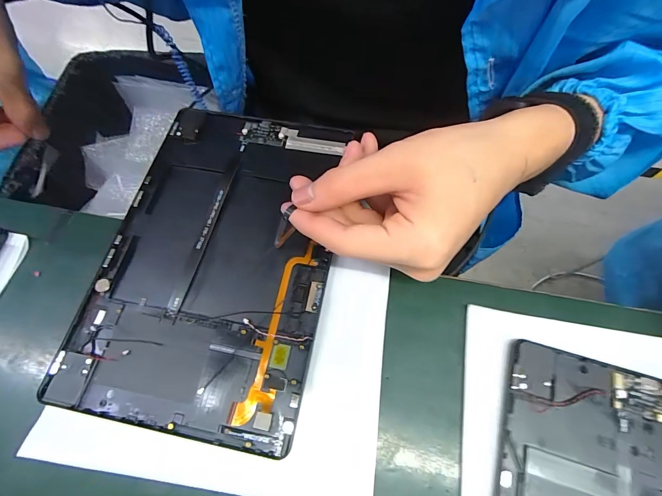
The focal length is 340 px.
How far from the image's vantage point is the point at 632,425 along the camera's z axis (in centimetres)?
19.2

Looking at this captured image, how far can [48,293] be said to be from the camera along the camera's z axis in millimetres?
237

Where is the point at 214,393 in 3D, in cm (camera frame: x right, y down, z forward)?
(-7.0, 8.7, 20.2)

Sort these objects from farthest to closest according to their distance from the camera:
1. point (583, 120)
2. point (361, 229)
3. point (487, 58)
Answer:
point (487, 58)
point (583, 120)
point (361, 229)

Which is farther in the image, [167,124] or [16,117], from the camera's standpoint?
[167,124]

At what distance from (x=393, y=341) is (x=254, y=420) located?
9.5cm

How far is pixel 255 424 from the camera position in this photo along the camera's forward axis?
192mm

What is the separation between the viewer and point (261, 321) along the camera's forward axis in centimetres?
21.8

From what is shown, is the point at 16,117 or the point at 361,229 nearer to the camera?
the point at 361,229

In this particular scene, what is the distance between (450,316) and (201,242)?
0.583 feet

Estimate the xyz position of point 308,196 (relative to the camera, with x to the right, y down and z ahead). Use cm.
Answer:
(-1.3, -2.9, 19.0)

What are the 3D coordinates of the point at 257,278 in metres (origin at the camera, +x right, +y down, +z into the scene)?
(-0.051, 0.021, 0.231)

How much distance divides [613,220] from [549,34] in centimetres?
100.7

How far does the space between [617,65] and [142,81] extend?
0.647 metres

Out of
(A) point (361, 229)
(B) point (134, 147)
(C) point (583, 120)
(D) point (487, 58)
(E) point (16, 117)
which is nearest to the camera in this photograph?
(A) point (361, 229)

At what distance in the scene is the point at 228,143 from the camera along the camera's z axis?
0.912ft

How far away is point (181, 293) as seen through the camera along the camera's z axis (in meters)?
0.225

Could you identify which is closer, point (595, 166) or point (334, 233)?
point (334, 233)

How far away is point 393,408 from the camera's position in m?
0.200

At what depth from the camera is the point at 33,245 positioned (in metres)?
0.249

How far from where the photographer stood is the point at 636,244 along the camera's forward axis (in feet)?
2.019

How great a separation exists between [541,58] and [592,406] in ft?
0.690

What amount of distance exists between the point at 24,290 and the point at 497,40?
1.168 feet
